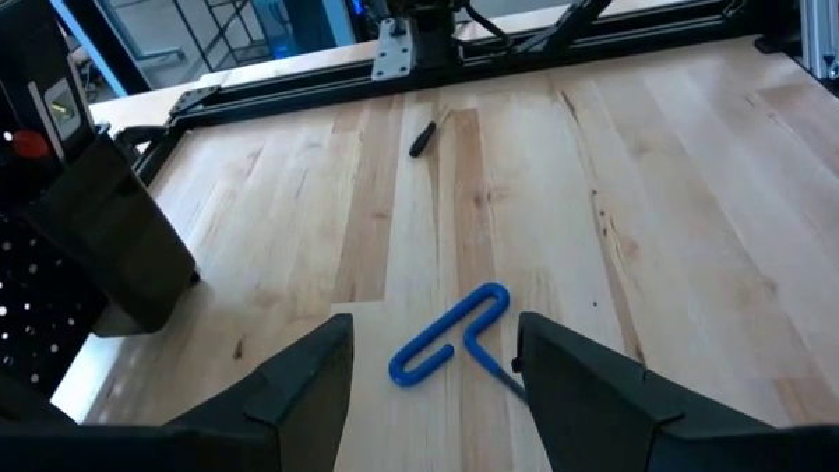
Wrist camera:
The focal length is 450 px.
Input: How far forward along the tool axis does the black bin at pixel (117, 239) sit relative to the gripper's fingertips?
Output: It's 19.2 cm.
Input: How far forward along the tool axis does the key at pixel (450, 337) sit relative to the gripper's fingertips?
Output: It's 18.6 cm.
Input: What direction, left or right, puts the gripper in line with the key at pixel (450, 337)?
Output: right
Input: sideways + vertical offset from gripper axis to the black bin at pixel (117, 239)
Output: The gripper should go 20.3 cm left and 3.8 cm down.
